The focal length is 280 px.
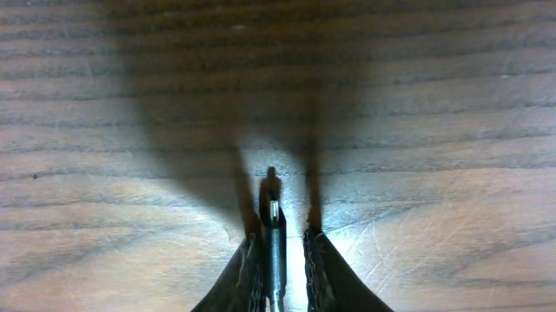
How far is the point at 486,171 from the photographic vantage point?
0.081 m

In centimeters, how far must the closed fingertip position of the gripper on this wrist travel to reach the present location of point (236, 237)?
1.5

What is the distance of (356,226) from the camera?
0.093m

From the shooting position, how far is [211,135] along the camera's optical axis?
0.232 ft

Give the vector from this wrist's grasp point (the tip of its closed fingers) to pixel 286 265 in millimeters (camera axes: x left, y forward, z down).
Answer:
(-4, 1, 3)

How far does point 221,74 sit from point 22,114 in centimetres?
4.9

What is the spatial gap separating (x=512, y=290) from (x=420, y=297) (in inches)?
1.56

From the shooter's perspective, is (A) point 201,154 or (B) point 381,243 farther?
(B) point 381,243

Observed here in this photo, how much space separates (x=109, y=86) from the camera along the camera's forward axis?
6.3cm

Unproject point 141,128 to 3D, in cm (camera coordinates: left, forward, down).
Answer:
(3.3, 6.9, -0.6)

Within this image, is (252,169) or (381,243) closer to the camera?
(252,169)

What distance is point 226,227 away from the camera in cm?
9.2

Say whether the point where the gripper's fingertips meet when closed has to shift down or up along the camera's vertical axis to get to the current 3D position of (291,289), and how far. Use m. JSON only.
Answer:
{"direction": "down", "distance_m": 0.020}

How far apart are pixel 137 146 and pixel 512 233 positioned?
0.410 ft

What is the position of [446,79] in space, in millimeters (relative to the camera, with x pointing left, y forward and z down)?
(-39, 64, -17)

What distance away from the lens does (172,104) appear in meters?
0.066

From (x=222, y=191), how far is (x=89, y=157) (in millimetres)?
36

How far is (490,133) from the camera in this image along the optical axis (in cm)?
7.3

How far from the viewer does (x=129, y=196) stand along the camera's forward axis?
0.082 m

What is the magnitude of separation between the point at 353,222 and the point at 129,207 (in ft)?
0.230

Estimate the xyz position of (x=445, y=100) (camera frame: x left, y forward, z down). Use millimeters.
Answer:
(-41, 67, -13)

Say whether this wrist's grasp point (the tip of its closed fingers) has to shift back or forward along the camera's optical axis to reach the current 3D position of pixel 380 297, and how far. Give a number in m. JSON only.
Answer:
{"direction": "forward", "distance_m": 0.026}

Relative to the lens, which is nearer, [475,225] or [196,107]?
[196,107]

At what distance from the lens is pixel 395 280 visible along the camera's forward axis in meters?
0.113
